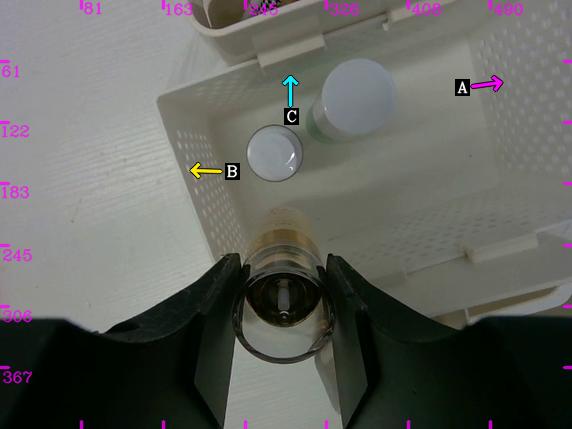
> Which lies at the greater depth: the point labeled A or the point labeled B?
the point labeled A
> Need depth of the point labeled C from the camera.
approx. 8.0 inches
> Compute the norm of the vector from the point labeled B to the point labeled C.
approx. 3.1 inches
